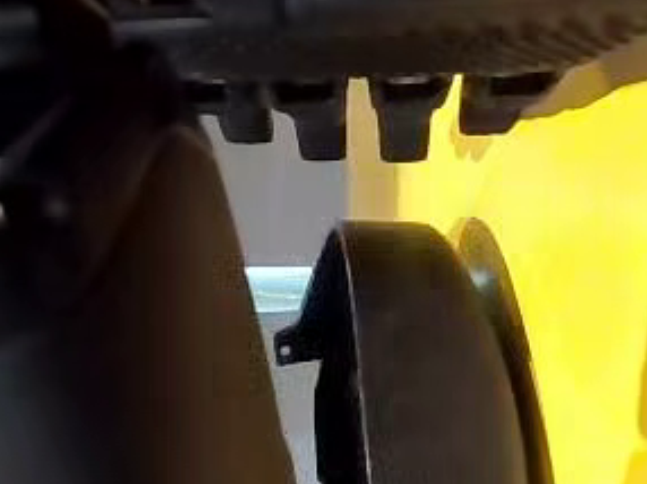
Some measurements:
Taking depth into account, what's the distance between pixel [159, 399] and pixel [444, 480]?

0.100 meters

depth check: pixel [559, 218] vs pixel [596, 35], which is farther

pixel [559, 218]

Which is closest to the camera between pixel [444, 480] and pixel [270, 59]?

pixel [270, 59]

Depth to pixel [7, 12], please.

0.053 meters

What's the distance between pixel [596, 35] and pixel [7, 12]?

0.054 meters

